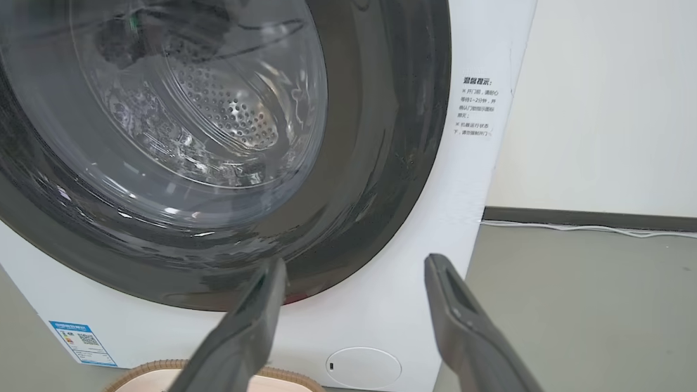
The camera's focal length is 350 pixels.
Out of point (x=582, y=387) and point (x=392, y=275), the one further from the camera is point (x=582, y=387).
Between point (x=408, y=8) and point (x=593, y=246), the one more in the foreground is point (x=408, y=8).
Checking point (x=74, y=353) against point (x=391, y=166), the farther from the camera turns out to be point (x=74, y=353).
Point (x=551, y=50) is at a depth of 748 millimeters.
